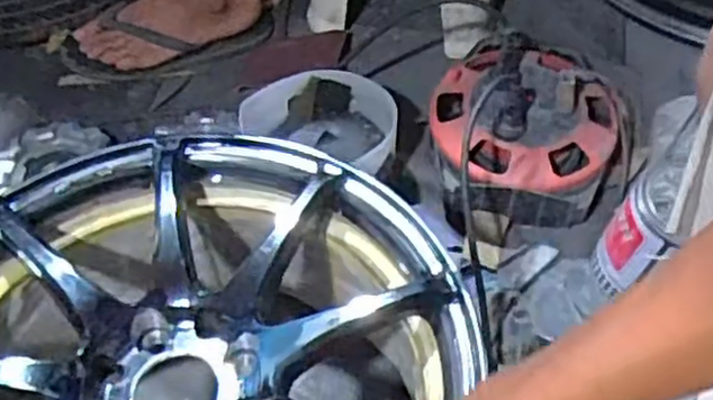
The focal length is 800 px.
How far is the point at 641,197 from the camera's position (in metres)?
0.745

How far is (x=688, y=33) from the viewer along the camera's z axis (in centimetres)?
103.0

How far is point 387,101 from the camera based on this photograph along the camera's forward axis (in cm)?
87.0

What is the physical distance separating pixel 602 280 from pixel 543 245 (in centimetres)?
7.0

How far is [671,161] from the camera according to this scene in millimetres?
748

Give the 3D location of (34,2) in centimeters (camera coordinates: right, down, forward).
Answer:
(-37.8, -23.3, 95.8)

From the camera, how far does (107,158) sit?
678mm

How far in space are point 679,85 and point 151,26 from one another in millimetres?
666

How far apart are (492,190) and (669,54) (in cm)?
37.5

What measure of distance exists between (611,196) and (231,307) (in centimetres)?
46.3

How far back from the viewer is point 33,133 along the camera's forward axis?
3.039ft

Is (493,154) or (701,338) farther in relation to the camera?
(493,154)

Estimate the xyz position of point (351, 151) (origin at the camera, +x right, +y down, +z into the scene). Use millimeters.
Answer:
(-5, -54, 887)

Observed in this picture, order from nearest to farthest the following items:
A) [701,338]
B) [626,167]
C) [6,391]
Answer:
[701,338], [6,391], [626,167]

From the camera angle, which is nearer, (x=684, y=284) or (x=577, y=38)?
(x=684, y=284)

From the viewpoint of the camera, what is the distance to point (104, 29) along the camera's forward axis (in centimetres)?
99.4

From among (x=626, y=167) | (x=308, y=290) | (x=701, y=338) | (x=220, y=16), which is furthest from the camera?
(x=220, y=16)

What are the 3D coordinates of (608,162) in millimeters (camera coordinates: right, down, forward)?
(264, -39, 820)

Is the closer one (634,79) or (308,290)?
(308,290)

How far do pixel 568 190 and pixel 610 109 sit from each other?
12.5 centimetres

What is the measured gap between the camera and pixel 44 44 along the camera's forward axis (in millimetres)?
1023

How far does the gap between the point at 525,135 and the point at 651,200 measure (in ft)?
0.488

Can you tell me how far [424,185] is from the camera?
35.24 inches
